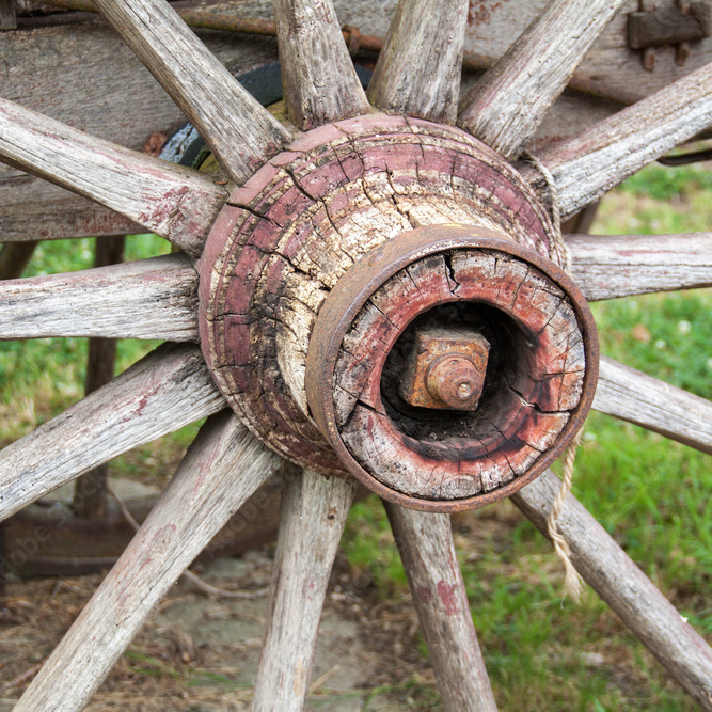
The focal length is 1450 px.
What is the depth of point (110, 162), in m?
1.006
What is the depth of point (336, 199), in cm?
101.3
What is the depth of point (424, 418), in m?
1.006
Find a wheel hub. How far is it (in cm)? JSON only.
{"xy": [397, 314], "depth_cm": 93.7}
